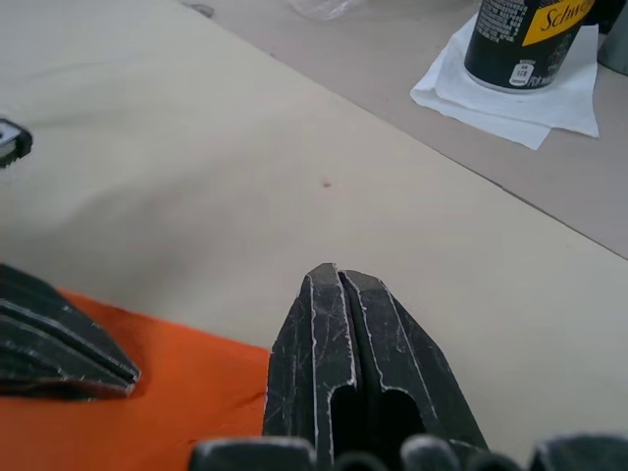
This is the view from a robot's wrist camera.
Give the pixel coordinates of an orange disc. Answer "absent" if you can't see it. absent
